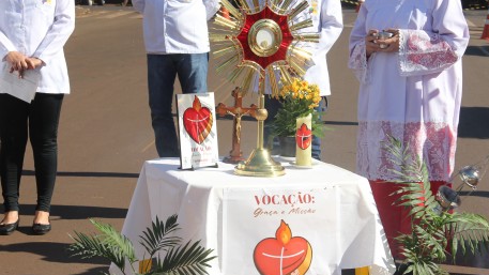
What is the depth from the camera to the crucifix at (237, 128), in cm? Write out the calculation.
Edges: (241, 91), (223, 160)
Actual size across the view ≈ 36.0 cm
Apparent size = √((241 - 223)² + (160 - 91)²) = 71 px
Focal length ≈ 1010 px
Distance from the camera = focal length · actual size / apparent size = 1010 · 36.0 / 71 = 512.1 cm
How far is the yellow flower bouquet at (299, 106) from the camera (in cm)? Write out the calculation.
Edges: (294, 78), (294, 136)
Actual size across the view ≈ 29.6 cm
Apparent size = 136 - 78 = 58 px
Distance from the camera = focal length · actual size / apparent size = 1010 · 29.6 / 58 = 515.4 cm
